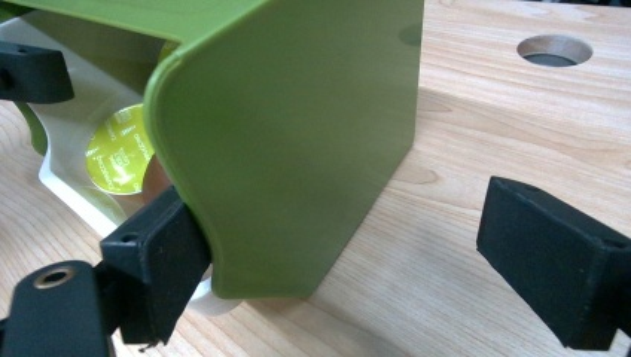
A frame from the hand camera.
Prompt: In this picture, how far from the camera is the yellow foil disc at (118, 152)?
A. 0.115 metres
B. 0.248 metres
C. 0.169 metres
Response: C

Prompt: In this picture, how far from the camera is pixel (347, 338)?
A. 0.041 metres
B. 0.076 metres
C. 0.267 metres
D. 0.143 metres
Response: D

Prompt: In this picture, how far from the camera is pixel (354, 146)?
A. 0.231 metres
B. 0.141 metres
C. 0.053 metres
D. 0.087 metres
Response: B

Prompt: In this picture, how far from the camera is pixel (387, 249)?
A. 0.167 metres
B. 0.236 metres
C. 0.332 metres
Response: A

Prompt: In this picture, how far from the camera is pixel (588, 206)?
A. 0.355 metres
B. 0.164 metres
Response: B

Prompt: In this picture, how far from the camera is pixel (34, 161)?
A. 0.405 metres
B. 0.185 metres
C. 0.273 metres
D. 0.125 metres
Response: C

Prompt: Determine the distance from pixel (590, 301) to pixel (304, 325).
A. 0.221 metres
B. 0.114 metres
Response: B

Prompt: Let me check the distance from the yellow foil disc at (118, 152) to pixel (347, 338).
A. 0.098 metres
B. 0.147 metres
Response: B

